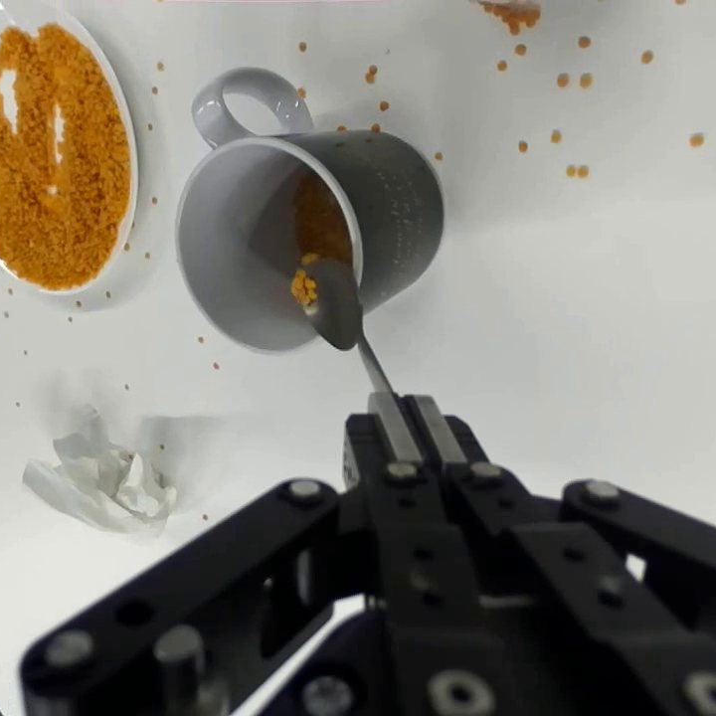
1. For grasp planning: is the width of the white tissue less than 2 inches? Reply YES or NO.
NO
2. Does the mug lie farther from the camera than the white tissue, or closer to it?
closer
3. Tell me whether the white tissue is left or right of the mug in the image.
left
4. Considering only the image's vertical axis, to reach the mug, which way does the white tissue need to move?
up
